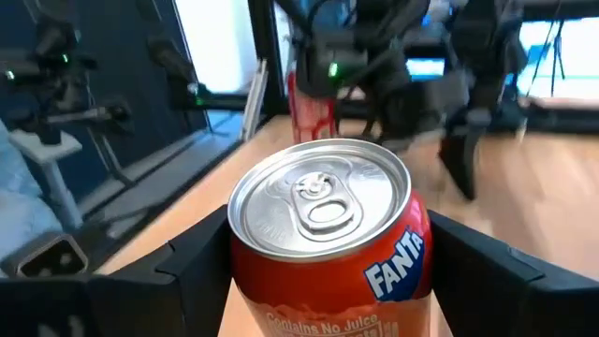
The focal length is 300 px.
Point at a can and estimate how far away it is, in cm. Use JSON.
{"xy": [331, 241], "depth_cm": 7.3}
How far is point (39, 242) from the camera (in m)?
0.263
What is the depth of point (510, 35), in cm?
39.2
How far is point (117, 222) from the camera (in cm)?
34.2
